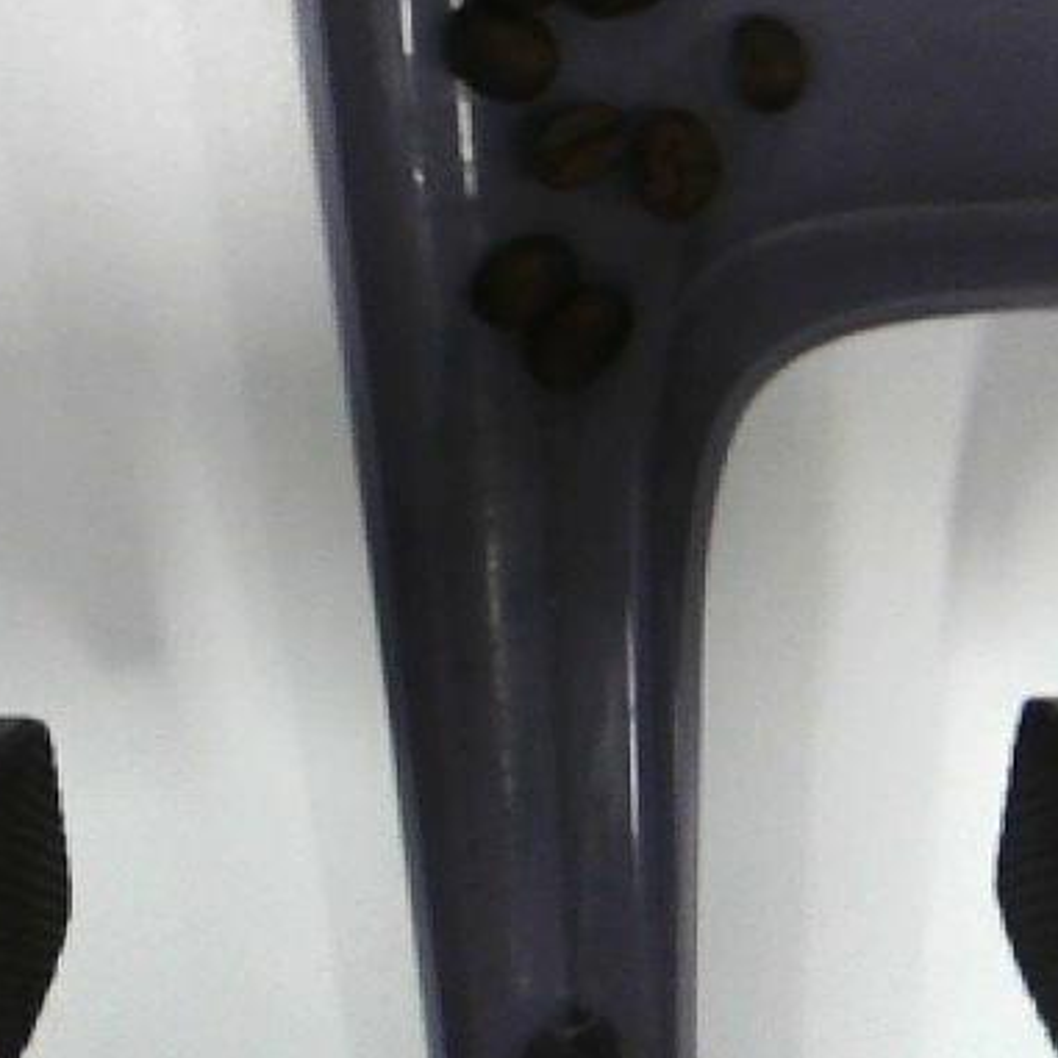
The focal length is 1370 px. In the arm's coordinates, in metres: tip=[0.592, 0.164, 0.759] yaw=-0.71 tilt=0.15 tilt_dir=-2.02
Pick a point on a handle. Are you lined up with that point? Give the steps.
Handle: at (534, 759)
Spot straight below the gripper: (509, 554)
Offset right in the image ≈ 0.004 m
Offset up in the image ≈ -0.027 m
Image right, in the arm's axes = (cos(yaw), sin(yaw)) = (cos(-0.71), sin(-0.71)) = (0.758, -0.652)
Image up, in the arm's axes = (-sin(yaw), cos(yaw)) = (0.652, 0.758)
Move = offset right × image right + offset up × image up = 0.004 × (0.758, -0.652) + (-0.027) × (0.652, 0.758) = (-0.015, -0.023) m
Goal = tip + move = (0.592, 0.164) + (-0.015, -0.023) = (0.577, 0.141) m
Length of the move = √((-0.015)² + (-0.023)²) = 0.027 m
Lined up (within 0.02 m)? 0.027 ≥ 0.02, so no
